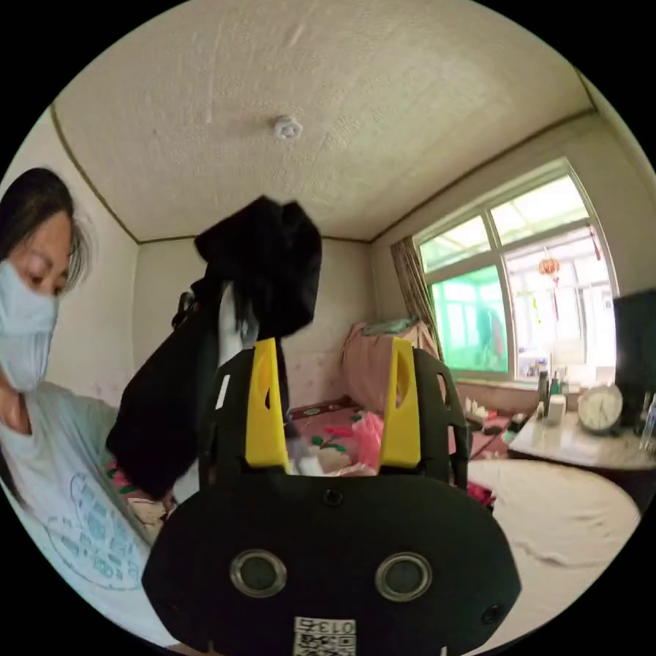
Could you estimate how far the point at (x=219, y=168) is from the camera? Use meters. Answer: 1.077 m
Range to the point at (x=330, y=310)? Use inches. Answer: 93.0 in
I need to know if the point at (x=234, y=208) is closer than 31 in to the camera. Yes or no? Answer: No
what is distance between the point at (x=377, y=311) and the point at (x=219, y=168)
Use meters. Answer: 2.192 m
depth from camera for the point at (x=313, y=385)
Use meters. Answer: 2.232 m
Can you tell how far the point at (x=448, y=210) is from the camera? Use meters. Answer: 1.443 m
